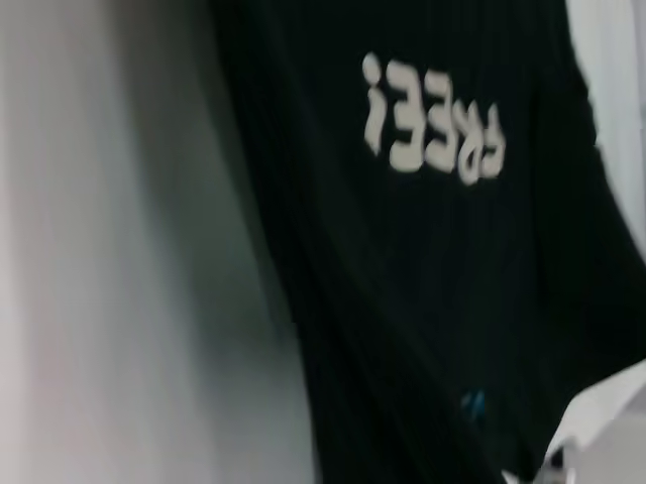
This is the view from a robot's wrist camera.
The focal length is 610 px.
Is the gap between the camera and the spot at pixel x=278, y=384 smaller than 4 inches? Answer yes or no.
No.
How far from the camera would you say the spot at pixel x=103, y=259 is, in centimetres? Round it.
The depth is 17 centimetres.
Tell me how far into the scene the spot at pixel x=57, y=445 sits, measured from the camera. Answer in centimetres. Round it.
Somewhere near 16 centimetres.
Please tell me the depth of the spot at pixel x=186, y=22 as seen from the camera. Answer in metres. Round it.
Somewhere near 0.20 metres.
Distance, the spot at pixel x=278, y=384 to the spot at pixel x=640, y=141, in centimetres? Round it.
Estimated: 78 centimetres.
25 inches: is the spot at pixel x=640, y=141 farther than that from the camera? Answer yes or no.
Yes.
